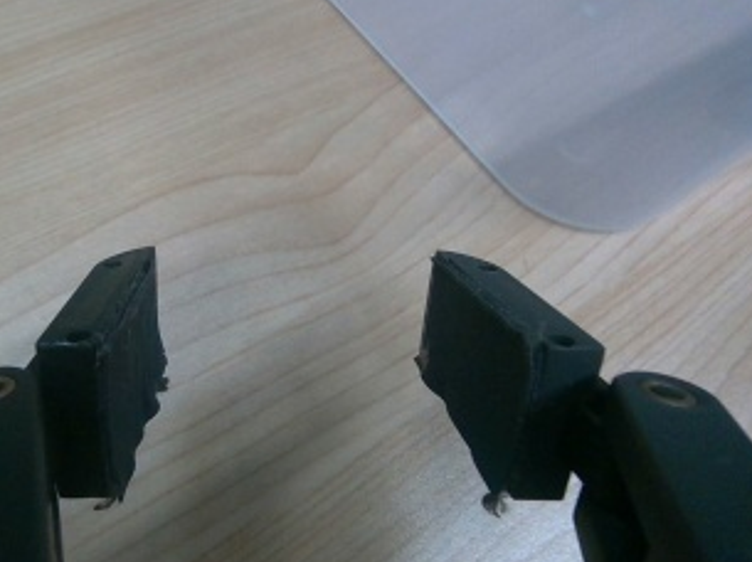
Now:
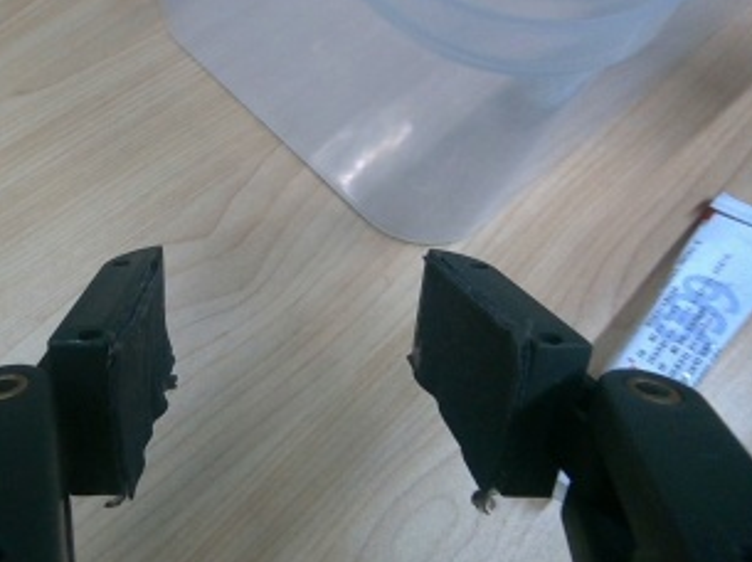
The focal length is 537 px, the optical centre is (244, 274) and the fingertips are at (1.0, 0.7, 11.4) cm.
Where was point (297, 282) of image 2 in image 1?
[407, 247]
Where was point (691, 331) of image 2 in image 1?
out of view
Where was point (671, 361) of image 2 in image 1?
out of view
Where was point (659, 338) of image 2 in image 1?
out of view
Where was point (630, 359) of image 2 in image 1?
out of view
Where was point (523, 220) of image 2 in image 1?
[711, 219]
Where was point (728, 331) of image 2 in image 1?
out of view
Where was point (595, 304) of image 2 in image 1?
out of view
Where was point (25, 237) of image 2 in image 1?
[65, 139]
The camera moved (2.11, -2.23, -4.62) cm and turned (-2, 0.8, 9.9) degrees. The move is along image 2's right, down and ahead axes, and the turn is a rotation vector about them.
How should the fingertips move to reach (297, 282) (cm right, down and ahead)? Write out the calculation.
Same point in image 1: (407, 247)
Lens distortion: small
Without the rotation = (407, 247) rotated by (2, -0.8, -9.9) degrees = (391, 201)
Disparity in x = 391 − 297 = 94 px
Pixels from centre = 391 − 244 = 147 px
Depth = (focal length × move right − pixels from centre × move ahead) / disparity = (537 × 2.11 − 147 × (-4.62)) / 94 = (1133.07 − (-679.14)) / 94 = 1812.21 / 94 = 19.3 cm
Right of the camera = (x − centre x) × depth / focal length = (297 − 244) × 19.3 / 537 = 1.9 cm
Down from the camera = (y − centre y) × depth / focal length = (282 − 274) × 19.3 / 537 = 0.3 cm
From the fingertips = (right, down, depth) − fingertips = (1.9, 0.3, 19.3) − (1.0, 0.7, 11.4) = (0.9, -0.4, 7.9) cm
Between the fingers? no
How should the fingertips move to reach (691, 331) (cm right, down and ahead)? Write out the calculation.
Same point in image 1: out of view, so can't triangulate
Depth ≈ 16.1 cm
Right of the camera ≈ 13.6 cm
Down from the camera ≈ 1.7 cm
From the fingertips = (right, down, depth) − fingertips = (13.6, 1.7, 16.1) − (1.0, 0.7, 11.4) = (12.6, 1.0, 4.7) cm
Between the fingers? no
